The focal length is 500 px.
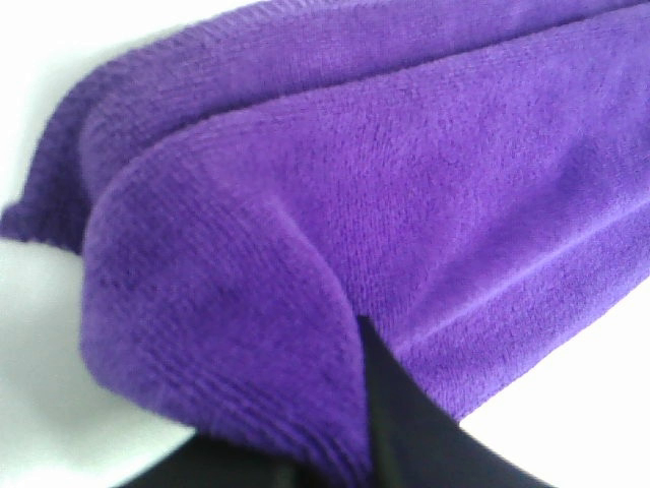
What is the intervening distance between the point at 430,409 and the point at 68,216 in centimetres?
7.5

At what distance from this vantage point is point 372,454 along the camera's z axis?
68 mm

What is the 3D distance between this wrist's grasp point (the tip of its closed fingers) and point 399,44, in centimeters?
8.2

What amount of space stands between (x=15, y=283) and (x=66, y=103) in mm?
35

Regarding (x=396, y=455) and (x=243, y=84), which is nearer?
(x=396, y=455)

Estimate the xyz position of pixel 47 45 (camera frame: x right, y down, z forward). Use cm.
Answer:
(-5.1, -3.3, 9.4)

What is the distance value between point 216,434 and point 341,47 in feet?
0.295

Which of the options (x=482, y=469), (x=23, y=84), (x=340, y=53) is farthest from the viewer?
(x=340, y=53)

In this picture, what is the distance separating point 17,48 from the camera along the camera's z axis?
0.299ft

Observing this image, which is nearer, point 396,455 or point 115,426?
point 396,455

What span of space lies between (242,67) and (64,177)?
42mm

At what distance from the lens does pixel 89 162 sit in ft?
0.314

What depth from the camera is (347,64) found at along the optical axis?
12.3 centimetres

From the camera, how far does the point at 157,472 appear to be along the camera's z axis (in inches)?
2.45

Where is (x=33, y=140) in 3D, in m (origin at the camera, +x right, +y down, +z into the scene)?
(-0.054, -0.015, 0.094)

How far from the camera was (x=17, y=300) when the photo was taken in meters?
0.095

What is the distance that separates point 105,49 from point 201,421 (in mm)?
72

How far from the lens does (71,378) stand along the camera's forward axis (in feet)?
0.330

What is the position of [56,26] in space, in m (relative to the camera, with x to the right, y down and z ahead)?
(-0.050, -0.036, 0.094)

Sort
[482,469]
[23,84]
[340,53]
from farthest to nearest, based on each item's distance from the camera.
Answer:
[340,53] > [23,84] > [482,469]

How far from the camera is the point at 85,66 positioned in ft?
0.319

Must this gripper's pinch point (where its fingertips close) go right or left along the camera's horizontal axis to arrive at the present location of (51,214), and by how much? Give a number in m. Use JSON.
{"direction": "left", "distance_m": 0.052}

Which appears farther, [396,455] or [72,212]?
[72,212]

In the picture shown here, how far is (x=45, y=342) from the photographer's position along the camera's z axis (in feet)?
0.319

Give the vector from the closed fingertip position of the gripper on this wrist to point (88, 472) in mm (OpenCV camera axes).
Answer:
(-48, 20, -16)
